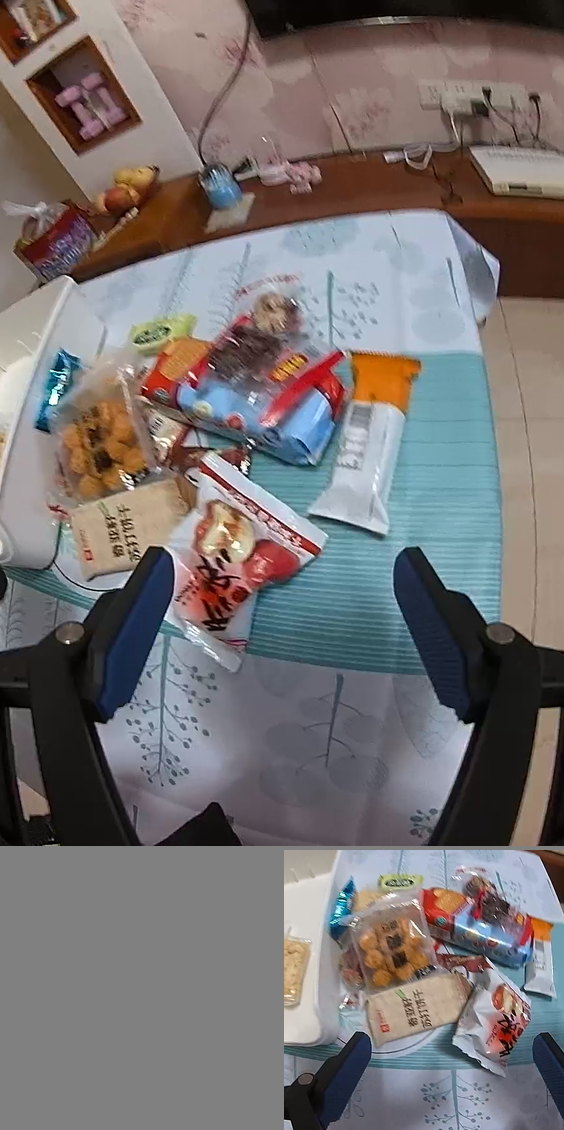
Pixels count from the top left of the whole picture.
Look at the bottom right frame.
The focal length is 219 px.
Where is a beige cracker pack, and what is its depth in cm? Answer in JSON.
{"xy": [416, 1009], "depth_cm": 24.5}
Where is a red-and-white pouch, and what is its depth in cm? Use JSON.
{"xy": [497, 1019], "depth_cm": 22.3}
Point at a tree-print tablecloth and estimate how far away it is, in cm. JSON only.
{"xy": [458, 1107], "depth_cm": 22.5}
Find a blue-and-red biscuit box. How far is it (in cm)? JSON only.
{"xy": [486, 935], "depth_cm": 26.6}
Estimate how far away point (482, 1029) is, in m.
0.218
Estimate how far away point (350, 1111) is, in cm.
20.6
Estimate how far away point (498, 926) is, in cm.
26.5
